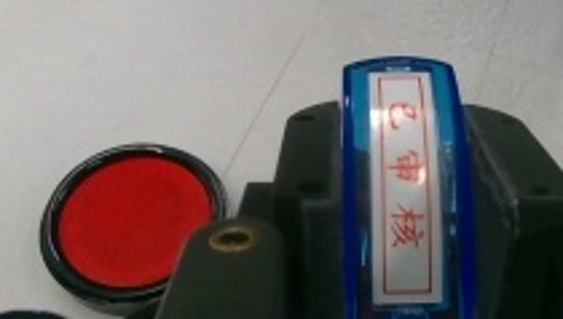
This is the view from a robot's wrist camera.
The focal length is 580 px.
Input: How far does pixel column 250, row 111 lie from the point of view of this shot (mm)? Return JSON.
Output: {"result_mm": 272}
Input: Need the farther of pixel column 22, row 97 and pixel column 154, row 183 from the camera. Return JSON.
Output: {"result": "pixel column 22, row 97"}
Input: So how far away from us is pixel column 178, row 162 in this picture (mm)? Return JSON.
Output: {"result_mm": 240}
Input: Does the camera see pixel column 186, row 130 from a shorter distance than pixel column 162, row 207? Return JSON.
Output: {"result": false}
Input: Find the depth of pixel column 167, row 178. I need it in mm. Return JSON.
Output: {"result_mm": 237}
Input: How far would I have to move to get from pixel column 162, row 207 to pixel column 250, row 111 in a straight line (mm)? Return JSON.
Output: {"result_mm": 66}
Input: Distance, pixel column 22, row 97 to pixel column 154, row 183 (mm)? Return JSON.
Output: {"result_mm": 86}
